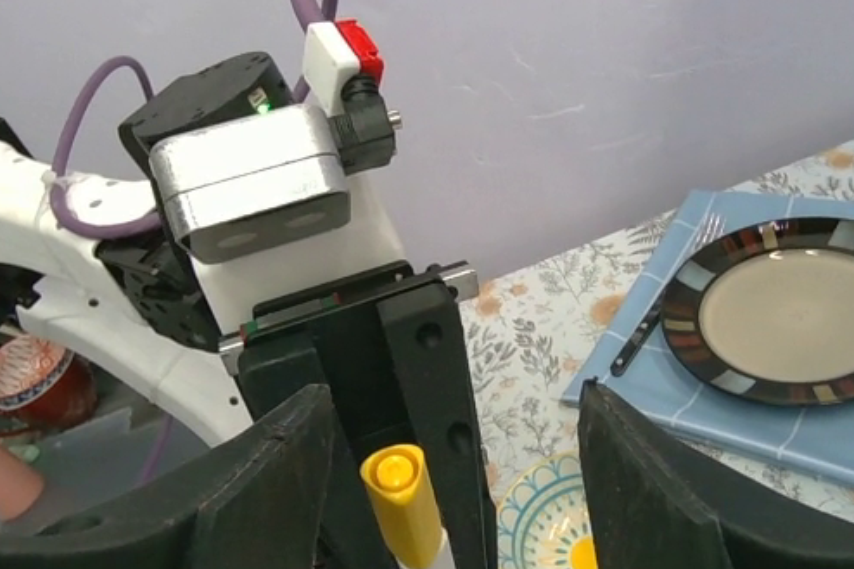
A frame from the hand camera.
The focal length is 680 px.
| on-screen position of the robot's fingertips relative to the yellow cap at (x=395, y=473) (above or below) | Above. |
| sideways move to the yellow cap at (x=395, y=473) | Left: 1 cm. |
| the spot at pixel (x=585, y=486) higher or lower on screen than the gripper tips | Lower. |
